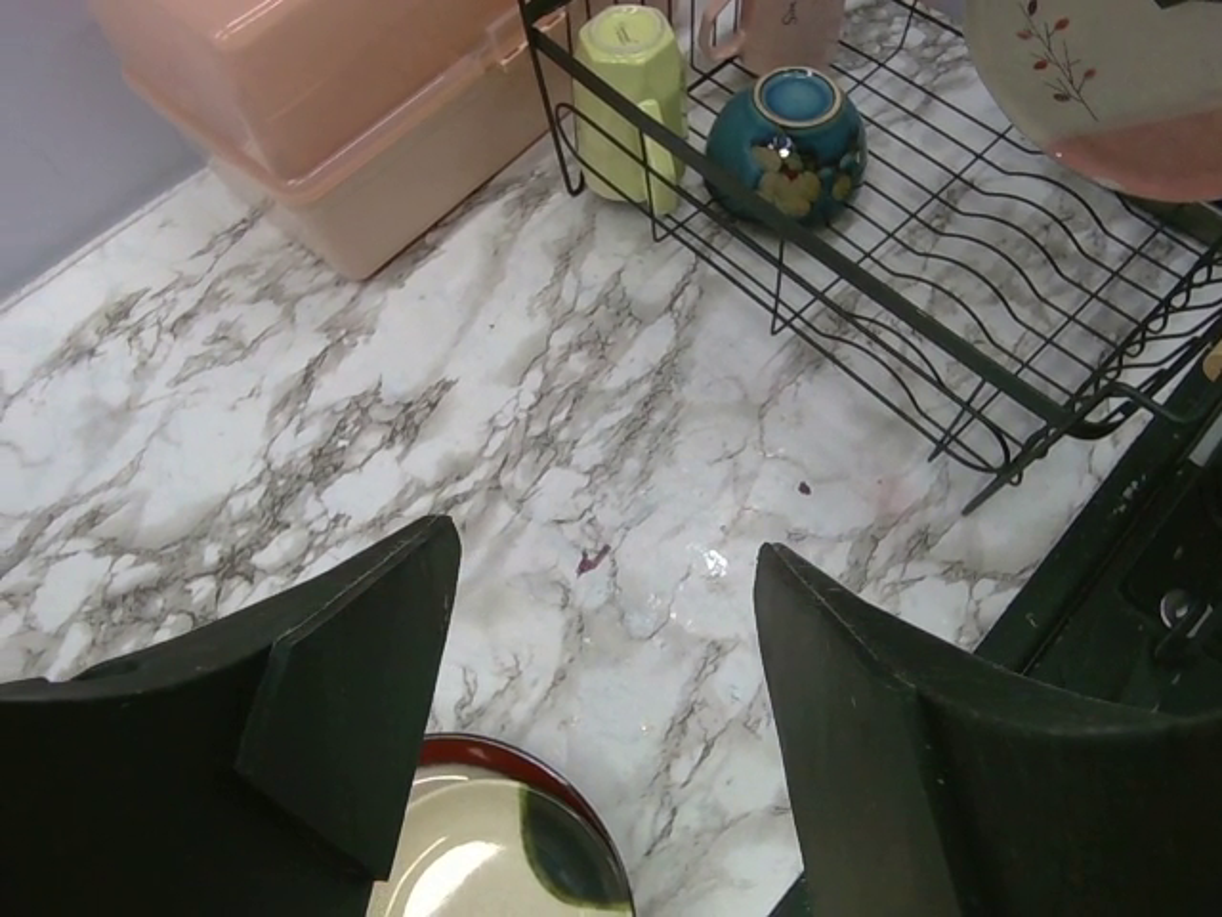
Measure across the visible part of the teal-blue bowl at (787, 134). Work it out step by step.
Physical size ~ 10.6 cm
Edges: (738, 94), (858, 185)
Size in pixels = sqrt((858 - 738)**2 + (185 - 94)**2) = 151 px
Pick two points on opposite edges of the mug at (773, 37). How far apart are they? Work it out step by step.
Physical size ~ 11.1 cm
Edges: (699, 37), (839, 37)
Size in pixels = 839 - 699 = 140 px
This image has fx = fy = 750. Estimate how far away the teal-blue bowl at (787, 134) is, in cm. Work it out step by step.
Depth = focal length * physical size / size in pixels = 750 * 10.6 / 151 = 52.6 cm
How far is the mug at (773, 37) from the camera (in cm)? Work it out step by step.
Depth = focal length * physical size / size in pixels = 750 * 11.1 / 140 = 59.5 cm
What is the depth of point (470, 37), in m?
0.502
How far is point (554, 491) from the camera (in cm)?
50.3
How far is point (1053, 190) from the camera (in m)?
0.579
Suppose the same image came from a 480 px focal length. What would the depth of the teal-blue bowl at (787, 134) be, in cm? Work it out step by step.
Depth = focal length * physical size / size in pixels = 480 * 10.6 / 151 = 33.7 cm
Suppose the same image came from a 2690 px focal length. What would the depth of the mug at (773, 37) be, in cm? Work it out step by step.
Depth = focal length * physical size / size in pixels = 2690 * 11.1 / 140 = 213.3 cm
